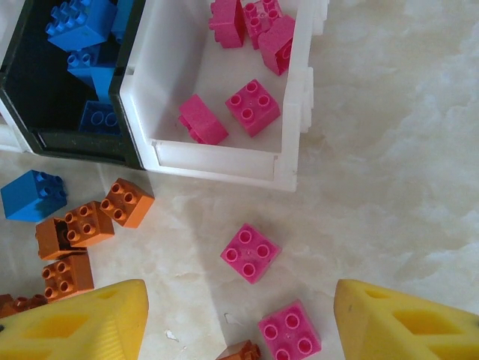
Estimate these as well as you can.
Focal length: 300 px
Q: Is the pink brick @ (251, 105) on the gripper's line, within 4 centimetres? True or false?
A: true
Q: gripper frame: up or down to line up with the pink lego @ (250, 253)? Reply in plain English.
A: To aim directly at the pink lego @ (250, 253), the end effector must shift, in its own frame, down.
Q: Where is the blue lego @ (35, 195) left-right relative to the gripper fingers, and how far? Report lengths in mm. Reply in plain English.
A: The TCP must translate sideways to align with the blue lego @ (35, 195), by 181 millimetres left.
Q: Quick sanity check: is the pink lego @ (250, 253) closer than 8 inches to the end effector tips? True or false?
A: true
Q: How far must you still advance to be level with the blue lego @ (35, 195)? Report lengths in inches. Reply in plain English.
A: Looking down the gripper's axis, the fingertips are behind the blue lego @ (35, 195) by 6.3 inches.
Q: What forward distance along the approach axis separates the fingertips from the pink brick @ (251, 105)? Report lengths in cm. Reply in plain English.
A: To be level with the pink brick @ (251, 105), the gripper must still advance 16.7 centimetres.
